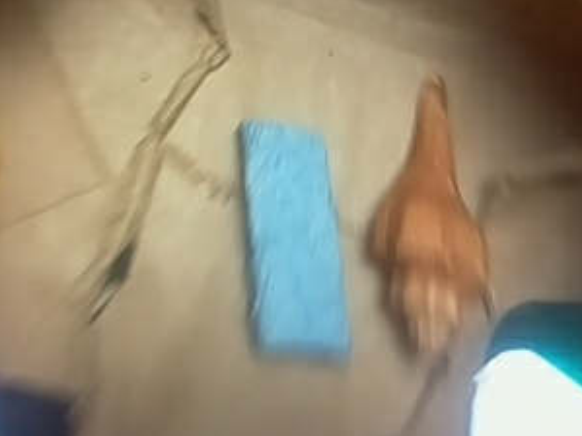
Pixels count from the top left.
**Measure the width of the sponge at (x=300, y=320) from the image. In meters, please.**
0.027 m.

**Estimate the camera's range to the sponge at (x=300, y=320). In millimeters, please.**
187 mm.

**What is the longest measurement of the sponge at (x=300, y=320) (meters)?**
0.071 m.

